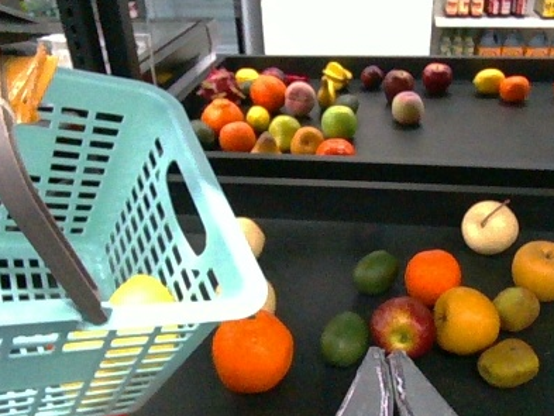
Query: Now determine: point column 93, row 184 or point column 406, row 153, which is farther from the camera?
Result: I'd go with point column 406, row 153.
Query: What is the depth value of point column 19, row 62?
Result: The depth is 0.290 m.
Query: the depth at point column 66, row 357?
Result: Depth: 0.369 m.
